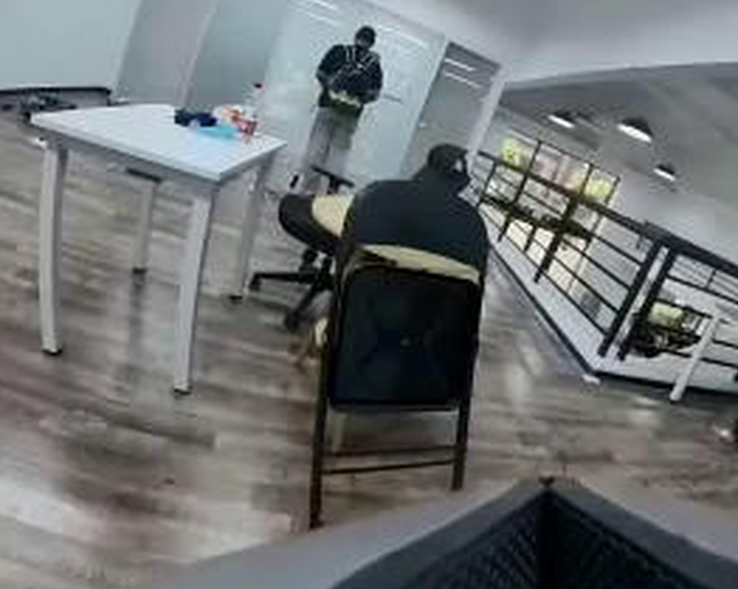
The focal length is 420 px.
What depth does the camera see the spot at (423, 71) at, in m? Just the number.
5.65
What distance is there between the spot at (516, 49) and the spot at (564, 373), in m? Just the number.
5.08
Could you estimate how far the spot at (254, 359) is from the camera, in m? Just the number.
1.80
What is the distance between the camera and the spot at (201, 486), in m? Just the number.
1.20
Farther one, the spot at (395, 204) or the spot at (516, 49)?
spot at (516, 49)
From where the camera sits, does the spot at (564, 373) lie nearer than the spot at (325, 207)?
No.
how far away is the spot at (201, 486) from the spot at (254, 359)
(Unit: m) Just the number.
0.65
